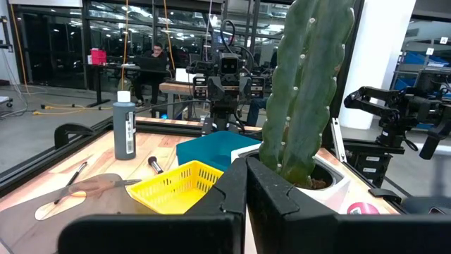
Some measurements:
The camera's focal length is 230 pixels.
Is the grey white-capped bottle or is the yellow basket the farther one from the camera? The grey white-capped bottle.
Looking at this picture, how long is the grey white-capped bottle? 16.4 centimetres.
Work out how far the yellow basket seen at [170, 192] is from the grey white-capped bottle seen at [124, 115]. 23.6 centimetres.
